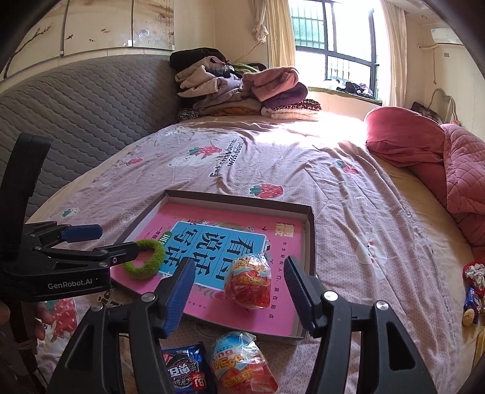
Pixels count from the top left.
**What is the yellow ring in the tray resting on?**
The ring is green, and it rests on the tray's pink and blue base.

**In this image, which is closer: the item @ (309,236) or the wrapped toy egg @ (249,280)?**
the wrapped toy egg

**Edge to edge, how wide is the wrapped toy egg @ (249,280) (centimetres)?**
5.2 cm

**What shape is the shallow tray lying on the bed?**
The tray is rectangular.

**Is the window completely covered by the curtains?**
No, the curtains are open and daylight is coming in.

